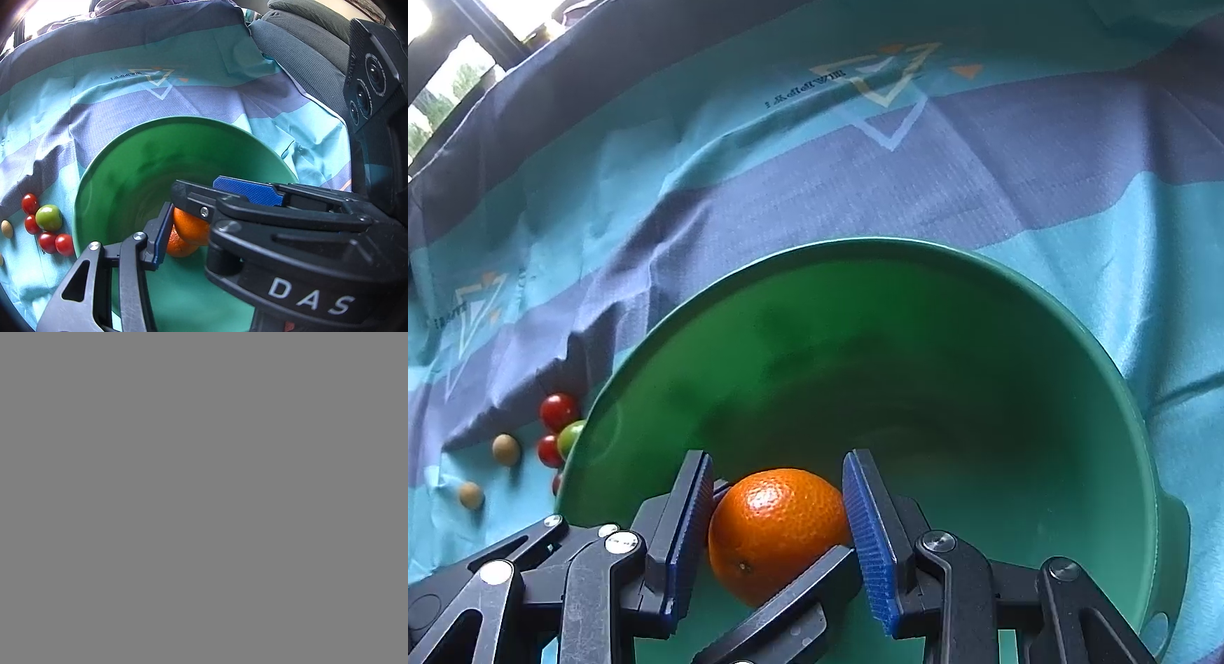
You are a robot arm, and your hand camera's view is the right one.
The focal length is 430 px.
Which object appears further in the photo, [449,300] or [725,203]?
[449,300]

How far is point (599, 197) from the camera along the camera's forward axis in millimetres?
426

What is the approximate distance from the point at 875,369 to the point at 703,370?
78 mm

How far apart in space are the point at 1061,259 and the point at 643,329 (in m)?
0.243

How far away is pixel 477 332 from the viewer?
0.435 meters

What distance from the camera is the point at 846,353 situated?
0.655 feet

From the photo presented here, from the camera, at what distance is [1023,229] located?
219 mm

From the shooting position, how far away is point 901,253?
146 millimetres

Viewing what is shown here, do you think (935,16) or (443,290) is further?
(443,290)

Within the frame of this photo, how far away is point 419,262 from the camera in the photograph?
18.53 inches

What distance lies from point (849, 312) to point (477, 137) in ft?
2.057

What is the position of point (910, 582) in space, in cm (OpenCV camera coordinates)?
(1.9, 4.7, 7.0)

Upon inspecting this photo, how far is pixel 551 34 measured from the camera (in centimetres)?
86.6

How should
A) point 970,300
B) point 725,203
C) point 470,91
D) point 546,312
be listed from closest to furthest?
point 970,300, point 725,203, point 546,312, point 470,91

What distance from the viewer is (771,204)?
30.6 centimetres

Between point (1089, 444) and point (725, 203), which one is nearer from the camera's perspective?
point (1089, 444)

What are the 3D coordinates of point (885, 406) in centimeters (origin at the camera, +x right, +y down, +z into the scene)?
(3.2, 3.3, 19.3)

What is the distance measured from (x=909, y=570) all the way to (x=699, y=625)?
140 millimetres

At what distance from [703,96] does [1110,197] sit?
420 mm

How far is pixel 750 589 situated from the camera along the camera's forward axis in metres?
0.103

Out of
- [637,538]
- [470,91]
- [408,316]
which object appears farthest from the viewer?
[470,91]

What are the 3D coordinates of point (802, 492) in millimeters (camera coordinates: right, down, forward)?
(-3, 43, 110)

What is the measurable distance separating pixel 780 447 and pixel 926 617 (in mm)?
145
